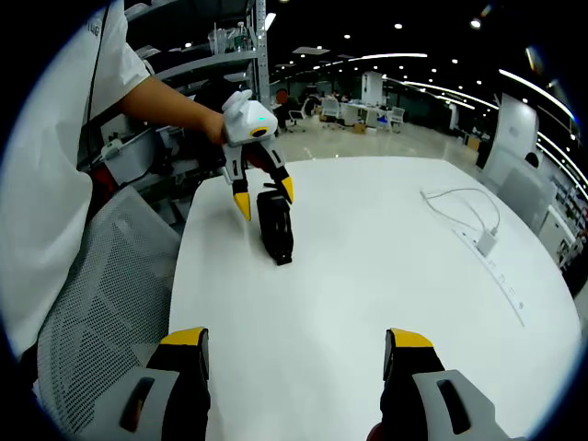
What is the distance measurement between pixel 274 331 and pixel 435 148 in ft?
15.304

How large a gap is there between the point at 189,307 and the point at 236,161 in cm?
23.6

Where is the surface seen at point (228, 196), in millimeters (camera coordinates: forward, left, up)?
(465, 162, 61)

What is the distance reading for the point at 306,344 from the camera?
18.9cm

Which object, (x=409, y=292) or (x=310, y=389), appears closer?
(x=310, y=389)

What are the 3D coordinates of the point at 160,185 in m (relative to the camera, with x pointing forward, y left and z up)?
(1.282, 1.064, 0.299)

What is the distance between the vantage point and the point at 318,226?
0.348 meters

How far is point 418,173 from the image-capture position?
1.790 feet

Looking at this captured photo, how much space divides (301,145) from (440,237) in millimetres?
3002

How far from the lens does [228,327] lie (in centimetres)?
20.6

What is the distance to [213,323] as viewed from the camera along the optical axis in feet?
0.684

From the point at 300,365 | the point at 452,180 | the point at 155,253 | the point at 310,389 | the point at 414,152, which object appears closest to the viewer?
the point at 310,389

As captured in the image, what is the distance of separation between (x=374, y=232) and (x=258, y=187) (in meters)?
0.320

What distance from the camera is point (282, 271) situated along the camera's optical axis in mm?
275

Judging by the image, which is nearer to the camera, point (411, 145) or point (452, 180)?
point (452, 180)

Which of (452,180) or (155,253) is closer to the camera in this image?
(155,253)

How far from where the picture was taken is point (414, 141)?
137.78 inches

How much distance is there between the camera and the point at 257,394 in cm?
14.1

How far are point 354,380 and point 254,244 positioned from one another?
25.2 cm

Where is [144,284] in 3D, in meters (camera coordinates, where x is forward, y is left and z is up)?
(0.230, 0.237, -0.097)

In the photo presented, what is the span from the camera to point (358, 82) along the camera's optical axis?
14.149ft

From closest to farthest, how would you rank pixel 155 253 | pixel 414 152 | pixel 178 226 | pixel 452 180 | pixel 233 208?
pixel 155 253
pixel 233 208
pixel 452 180
pixel 178 226
pixel 414 152

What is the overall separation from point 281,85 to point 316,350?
18.866 feet
